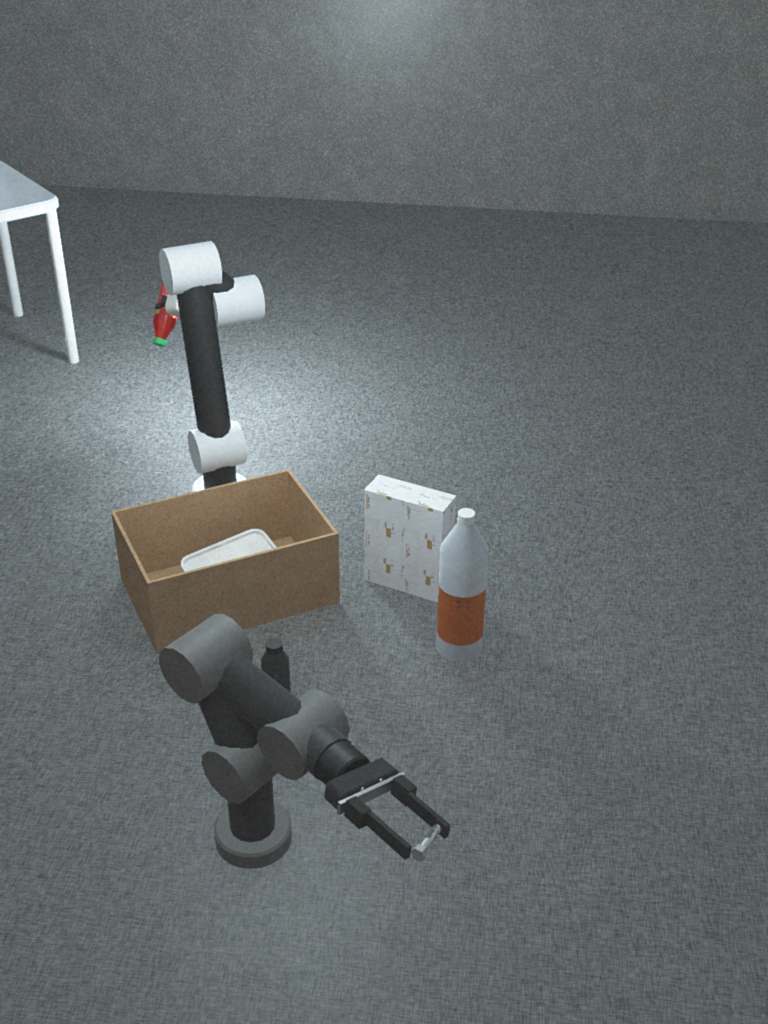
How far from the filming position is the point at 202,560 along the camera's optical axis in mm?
2404

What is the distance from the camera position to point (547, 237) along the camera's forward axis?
4.064 meters

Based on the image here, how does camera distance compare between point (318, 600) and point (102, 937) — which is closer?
point (102, 937)

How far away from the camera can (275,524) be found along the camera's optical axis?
253.2cm

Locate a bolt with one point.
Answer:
(422, 848)

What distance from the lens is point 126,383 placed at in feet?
10.350

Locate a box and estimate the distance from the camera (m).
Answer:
[405,535], 2.330 m

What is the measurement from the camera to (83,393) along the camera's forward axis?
310.6 cm

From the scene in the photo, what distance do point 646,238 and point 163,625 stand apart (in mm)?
2547

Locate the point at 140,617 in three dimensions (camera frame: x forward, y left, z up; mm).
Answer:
(2322, 480, -208)

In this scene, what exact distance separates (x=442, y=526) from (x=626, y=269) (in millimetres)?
1883

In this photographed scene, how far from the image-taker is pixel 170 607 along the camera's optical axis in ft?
7.220

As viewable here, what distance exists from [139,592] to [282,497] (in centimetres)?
39.7

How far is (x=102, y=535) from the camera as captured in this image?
2.569m

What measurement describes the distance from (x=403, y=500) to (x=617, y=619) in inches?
19.29

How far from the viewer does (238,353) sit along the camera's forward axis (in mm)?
3308

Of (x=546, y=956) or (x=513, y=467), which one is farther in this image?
(x=513, y=467)

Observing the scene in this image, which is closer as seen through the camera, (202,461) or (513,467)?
(202,461)

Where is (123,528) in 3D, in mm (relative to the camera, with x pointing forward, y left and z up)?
(2370, 524, -33)
